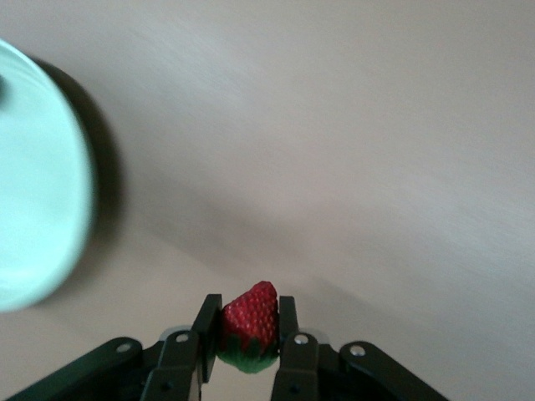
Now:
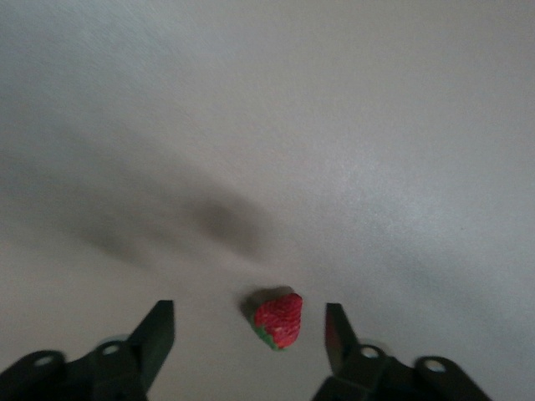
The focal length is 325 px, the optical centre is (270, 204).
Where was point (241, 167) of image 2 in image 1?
[426, 338]
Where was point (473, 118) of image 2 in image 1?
out of view
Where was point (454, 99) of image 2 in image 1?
out of view
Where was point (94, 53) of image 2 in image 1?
[301, 252]
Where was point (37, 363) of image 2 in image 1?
on the gripper
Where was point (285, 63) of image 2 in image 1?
[467, 250]
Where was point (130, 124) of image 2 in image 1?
[328, 304]
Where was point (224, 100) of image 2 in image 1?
[409, 283]
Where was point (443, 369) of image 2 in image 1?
on the gripper
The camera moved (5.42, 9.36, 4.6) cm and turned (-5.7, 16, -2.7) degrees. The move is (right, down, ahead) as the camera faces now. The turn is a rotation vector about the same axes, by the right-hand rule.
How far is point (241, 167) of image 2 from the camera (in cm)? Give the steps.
In image 1: (426, 338)
Lens distortion: small
Without the rotation = (426, 338) rotated by (5.7, -16, 2.7) degrees = (317, 297)
Disparity in y = 297 - 167 = 130 px
Pixels from centre = 297 - 204 = 93 px
Depth = (focal length * move down - pixels from centre * move ahead) / disparity = (325 * 9.36 - 93 * 4.6) / 130 = (3042 - 427.8) / 130 = 2614.2 / 130 = 20.1 cm
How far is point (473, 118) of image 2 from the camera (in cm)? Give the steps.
In image 1: out of view, so can't triangulate
Depth ~ 20.8 cm
